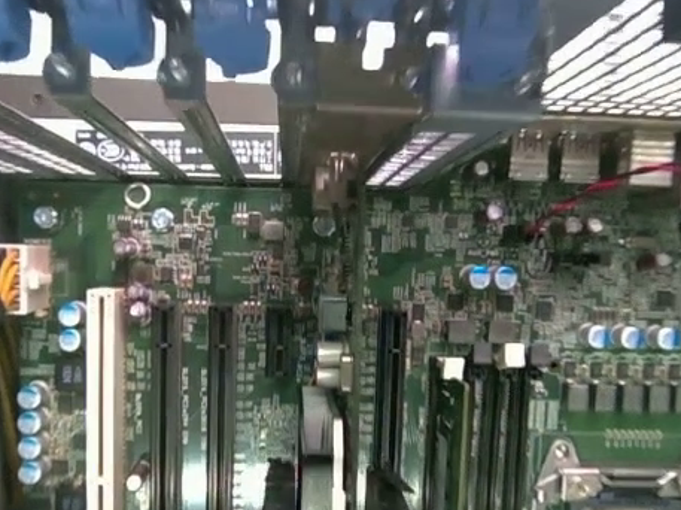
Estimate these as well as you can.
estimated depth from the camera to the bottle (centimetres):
Not in the image.
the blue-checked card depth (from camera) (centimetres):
No blue-checked card visible.
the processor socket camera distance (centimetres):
22.3
